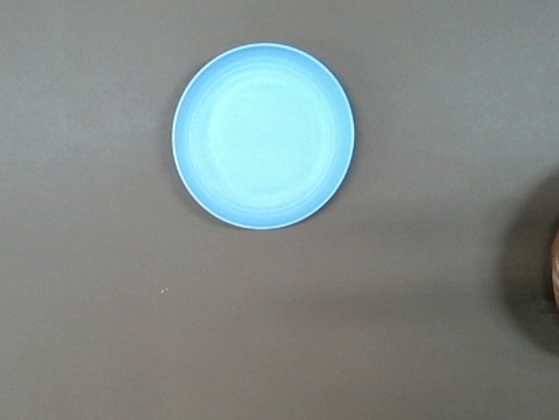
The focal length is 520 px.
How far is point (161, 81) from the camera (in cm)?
58.6
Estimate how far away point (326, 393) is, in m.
0.65
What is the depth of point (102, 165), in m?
0.61
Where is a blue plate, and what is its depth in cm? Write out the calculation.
Pixel: (264, 133)
Opposite edges: (264, 43), (264, 228)
Span in the image = 228 - 43 = 185 px
Actual span: about 19.9 cm
Distance from the camera = focal length * actual span / span in the image = 520 * 19.9 / 185 = 55.9 cm
